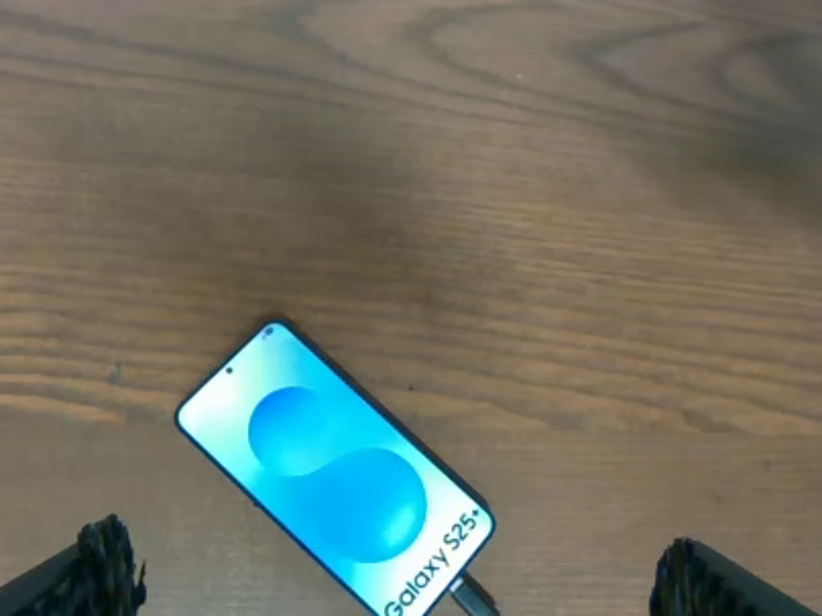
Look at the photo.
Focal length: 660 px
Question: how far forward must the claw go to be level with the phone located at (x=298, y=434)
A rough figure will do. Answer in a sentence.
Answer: The approach depth from the fingertips to the phone is about 20 centimeters.

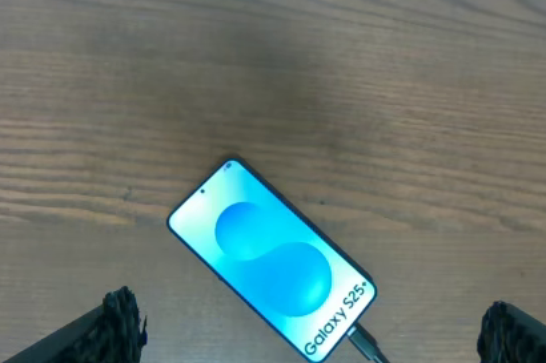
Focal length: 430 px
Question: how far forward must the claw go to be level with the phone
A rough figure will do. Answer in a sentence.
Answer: The approach depth from the fingertips to the phone is about 20 centimeters.

